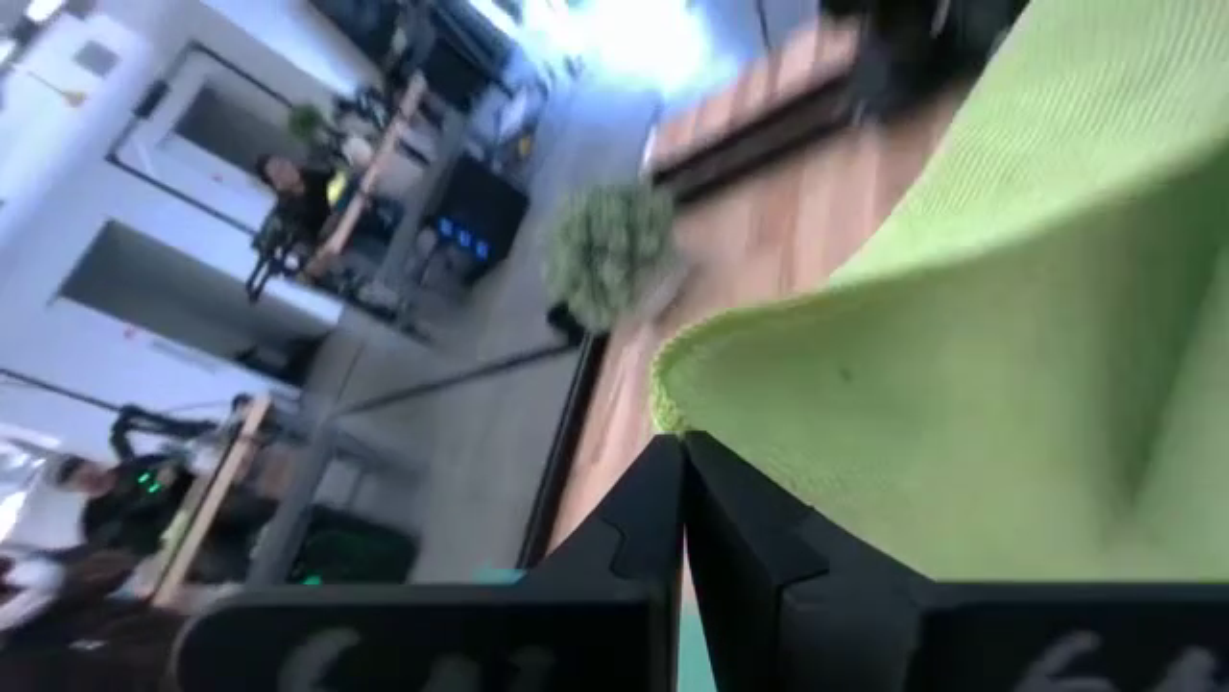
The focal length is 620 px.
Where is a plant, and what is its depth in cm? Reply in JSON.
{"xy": [611, 243], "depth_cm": 54.8}
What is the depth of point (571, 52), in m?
4.342
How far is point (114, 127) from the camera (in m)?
3.334
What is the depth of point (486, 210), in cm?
359.3
